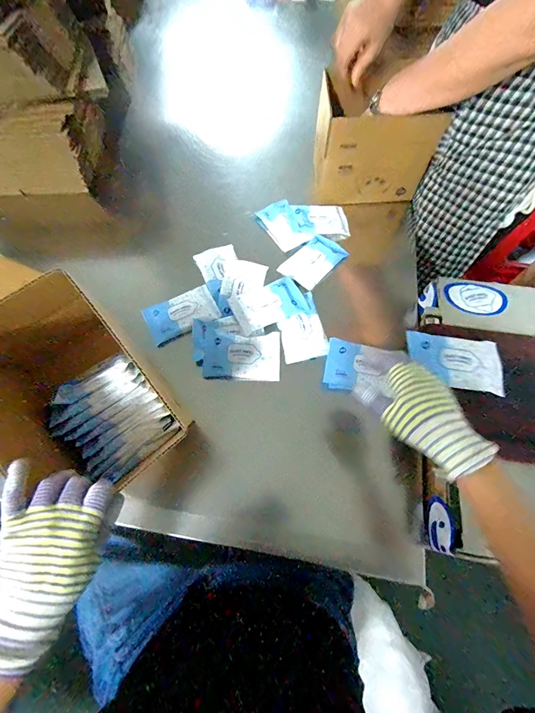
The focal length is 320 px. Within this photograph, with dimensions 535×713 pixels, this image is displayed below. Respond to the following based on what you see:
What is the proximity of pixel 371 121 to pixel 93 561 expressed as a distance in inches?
31.74

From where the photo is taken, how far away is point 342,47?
0.604m

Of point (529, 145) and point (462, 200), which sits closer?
point (529, 145)

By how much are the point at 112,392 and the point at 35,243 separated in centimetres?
41.4

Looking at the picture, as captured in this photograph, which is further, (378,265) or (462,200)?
(378,265)

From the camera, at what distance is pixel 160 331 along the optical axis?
62.0 cm

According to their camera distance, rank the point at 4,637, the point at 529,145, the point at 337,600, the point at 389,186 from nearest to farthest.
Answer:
the point at 4,637 < the point at 337,600 < the point at 529,145 < the point at 389,186

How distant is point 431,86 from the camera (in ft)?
1.718

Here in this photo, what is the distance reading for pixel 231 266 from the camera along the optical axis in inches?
26.16

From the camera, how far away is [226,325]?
0.608 meters

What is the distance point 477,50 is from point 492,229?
300 millimetres

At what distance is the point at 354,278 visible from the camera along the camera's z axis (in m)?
0.945

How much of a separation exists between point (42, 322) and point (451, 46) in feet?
2.330

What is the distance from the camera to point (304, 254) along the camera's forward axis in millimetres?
693

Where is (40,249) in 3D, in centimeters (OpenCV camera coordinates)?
(-46.3, -21.9, 65.3)

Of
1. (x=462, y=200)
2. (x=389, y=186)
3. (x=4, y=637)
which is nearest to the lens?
(x=4, y=637)

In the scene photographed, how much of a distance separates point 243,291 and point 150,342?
20.5cm

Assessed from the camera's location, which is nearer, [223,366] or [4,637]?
[4,637]

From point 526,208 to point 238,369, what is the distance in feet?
2.096

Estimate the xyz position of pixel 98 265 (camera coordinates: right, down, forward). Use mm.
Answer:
(-380, -204, 723)

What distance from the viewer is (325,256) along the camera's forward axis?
0.689 metres

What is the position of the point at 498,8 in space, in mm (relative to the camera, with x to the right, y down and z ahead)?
(313, -471, 433)

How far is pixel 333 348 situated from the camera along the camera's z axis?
1.901 ft
